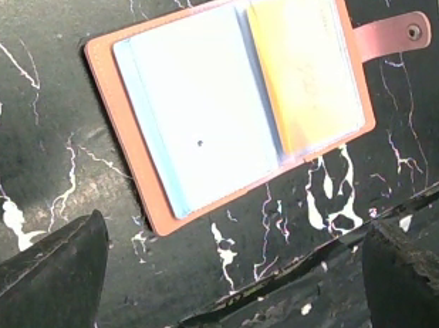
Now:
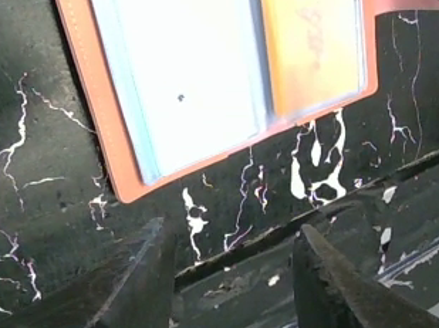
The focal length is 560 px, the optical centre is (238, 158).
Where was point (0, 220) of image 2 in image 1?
hidden
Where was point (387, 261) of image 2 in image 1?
hidden
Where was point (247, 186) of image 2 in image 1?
[269, 219]
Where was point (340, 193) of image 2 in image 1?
[357, 223]
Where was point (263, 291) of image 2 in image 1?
[297, 320]
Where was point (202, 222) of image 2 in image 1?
[231, 253]
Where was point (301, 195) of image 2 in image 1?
[320, 226]
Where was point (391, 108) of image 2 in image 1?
[393, 142]
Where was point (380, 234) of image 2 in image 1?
hidden
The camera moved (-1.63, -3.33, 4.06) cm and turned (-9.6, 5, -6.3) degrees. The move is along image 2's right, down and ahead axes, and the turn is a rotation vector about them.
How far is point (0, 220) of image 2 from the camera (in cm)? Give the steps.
Same point in image 1: hidden, so can't triangulate
Estimated depth ≈ 22.5 cm
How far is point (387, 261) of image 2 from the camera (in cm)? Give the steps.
Same point in image 1: hidden, so can't triangulate
Estimated depth ≈ 37.7 cm
